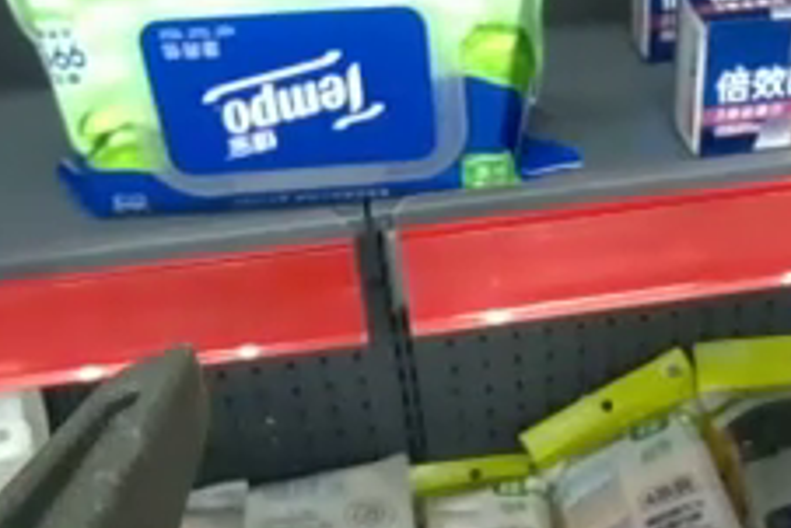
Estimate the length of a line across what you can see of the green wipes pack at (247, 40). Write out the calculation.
True size: about 17.0 cm
Edge pixels: (39, 49), (540, 28)
Apparent size = sqrt((540 - 39)^2 + (49 - 28)^2) = 501 px
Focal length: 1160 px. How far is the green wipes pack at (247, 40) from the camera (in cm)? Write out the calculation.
Depth = focal length * true size / apparent size = 1160 * 17.0 / 501 = 39.4 cm
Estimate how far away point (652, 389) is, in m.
0.840
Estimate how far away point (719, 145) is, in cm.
44.7
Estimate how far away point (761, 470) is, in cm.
77.8
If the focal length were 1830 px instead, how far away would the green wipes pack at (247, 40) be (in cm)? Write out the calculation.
Depth = focal length * true size / apparent size = 1830 * 17.0 / 501 = 62.1 cm
